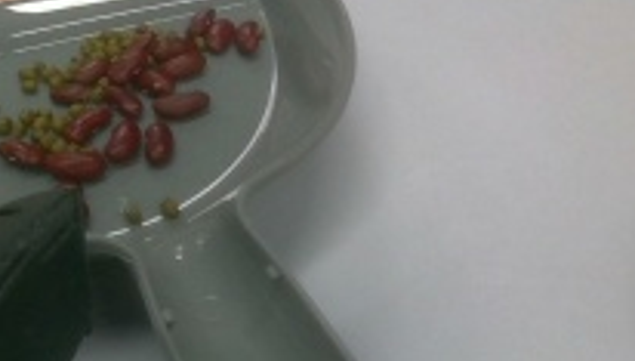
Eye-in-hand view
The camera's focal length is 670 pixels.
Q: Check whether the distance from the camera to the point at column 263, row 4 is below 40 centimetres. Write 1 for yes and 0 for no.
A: 1
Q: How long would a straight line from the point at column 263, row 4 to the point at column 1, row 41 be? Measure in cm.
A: 8.9
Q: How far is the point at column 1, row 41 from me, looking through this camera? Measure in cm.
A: 21.6
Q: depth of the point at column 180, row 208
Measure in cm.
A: 17.8
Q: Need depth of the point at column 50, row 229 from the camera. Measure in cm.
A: 7.8
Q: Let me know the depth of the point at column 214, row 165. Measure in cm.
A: 19.3
